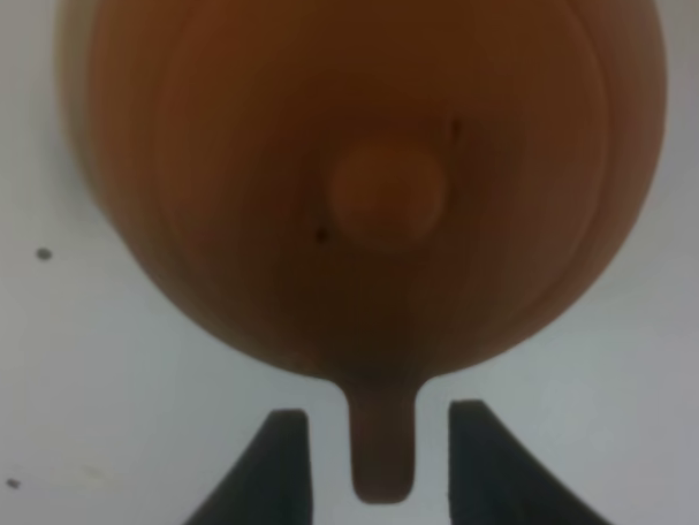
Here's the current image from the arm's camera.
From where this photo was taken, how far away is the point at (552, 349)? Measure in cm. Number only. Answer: 17.1
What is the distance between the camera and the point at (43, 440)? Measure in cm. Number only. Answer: 17.2
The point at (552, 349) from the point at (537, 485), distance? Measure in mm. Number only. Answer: 87
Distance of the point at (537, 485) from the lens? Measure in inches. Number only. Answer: 3.5
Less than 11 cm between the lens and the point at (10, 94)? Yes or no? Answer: no
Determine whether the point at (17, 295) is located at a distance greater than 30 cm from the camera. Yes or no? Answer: no
